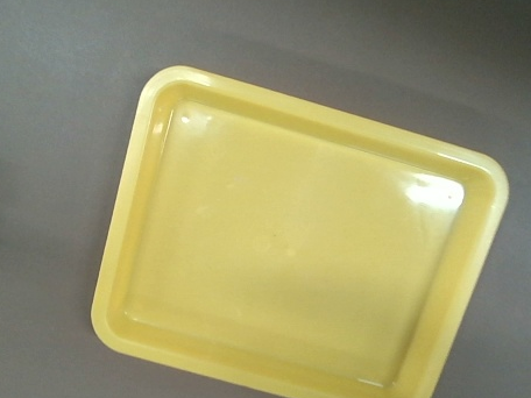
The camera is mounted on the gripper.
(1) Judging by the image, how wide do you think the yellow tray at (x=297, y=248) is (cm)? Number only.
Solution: 33.5
